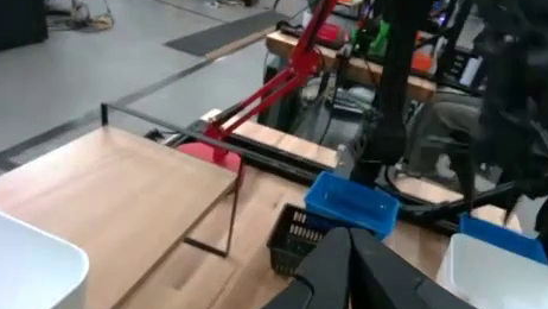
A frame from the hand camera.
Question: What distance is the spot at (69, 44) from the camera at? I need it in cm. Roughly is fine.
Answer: The spot at (69, 44) is at a depth of 357 cm.

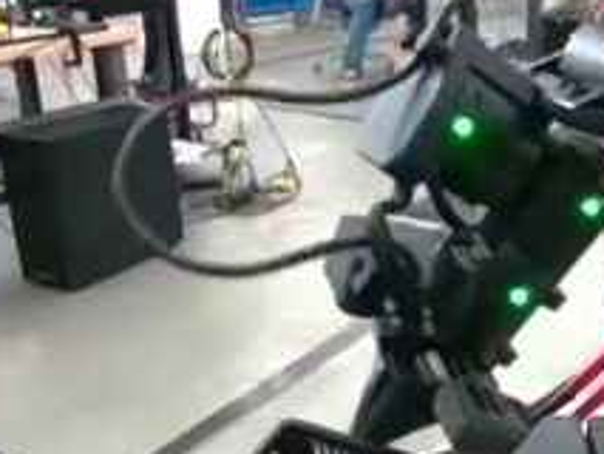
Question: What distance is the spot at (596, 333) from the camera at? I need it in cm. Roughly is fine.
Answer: The spot at (596, 333) is at a depth of 292 cm.

